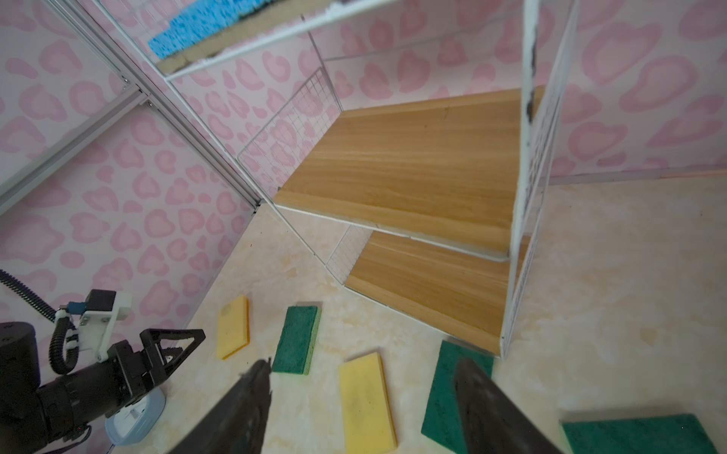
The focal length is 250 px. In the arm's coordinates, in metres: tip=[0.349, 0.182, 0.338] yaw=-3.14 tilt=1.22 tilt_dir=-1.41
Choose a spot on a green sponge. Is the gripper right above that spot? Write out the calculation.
Green sponge: pixel (294, 353)
Where the gripper would land: (464, 438)
Gap right in the picture ≈ -0.264 m
Gap up in the picture ≈ 0.121 m
Picture right, in the arm's axes = (cos(yaw), sin(yaw)) = (cos(-3.14), sin(-3.14)) = (-1.000, -0.002)
Picture up, in the arm's axes = (-sin(yaw), cos(yaw)) = (0.002, -1.000)
Move = gap right × picture right + gap up × picture up = -0.264 × (-1.000, -0.002) + 0.121 × (0.002, -1.000) = (0.264, -0.120) m
New position = tip + move = (0.349, 0.182) + (0.264, -0.120) = (0.613, 0.062) m
Distance to move = √(0.264² + (-0.120)²) = 0.290 m
Lined up (within 0.02 m)? 0.290 ≥ 0.02, so no
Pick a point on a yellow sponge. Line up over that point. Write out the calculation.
Yellow sponge: pixel (369, 434)
Where the gripper would land: (464, 438)
Gap right in the picture ≈ -0.120 m
Gap up in the picture ≈ 0.007 m
Picture right, in the arm's axes = (cos(yaw), sin(yaw)) = (cos(-3.14), sin(-3.14)) = (-1.000, -0.002)
Picture up, in the arm's axes = (-sin(yaw), cos(yaw)) = (0.002, -1.000)
Move = gap right × picture right + gap up × picture up = -0.120 × (-1.000, -0.002) + 0.007 × (0.002, -1.000) = (0.120, -0.007) m
New position = tip + move = (0.349, 0.182) + (0.120, -0.007) = (0.469, 0.175) m
Distance to move = √(0.120² + (-0.007)²) = 0.120 m
Lined up already (within 0.02 m)? 0.120 ≥ 0.02, so no
